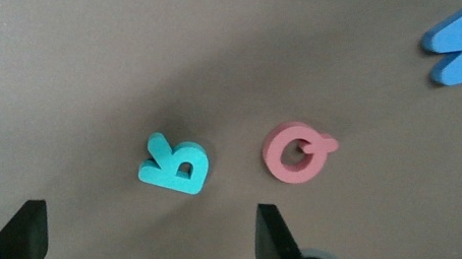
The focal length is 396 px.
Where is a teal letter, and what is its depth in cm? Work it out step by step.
Pixel: (176, 164)
Edges: (152, 157), (206, 173)
Span in pixels = sqrt((206 - 152)^2 + (173 - 157)^2) = 56 px
Real span ≈ 3.0 cm
Distance = focal length * real span / span in pixels = 396 * 3.0 / 56 = 21.2 cm
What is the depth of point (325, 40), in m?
0.203
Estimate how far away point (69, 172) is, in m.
0.206
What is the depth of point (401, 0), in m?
0.201
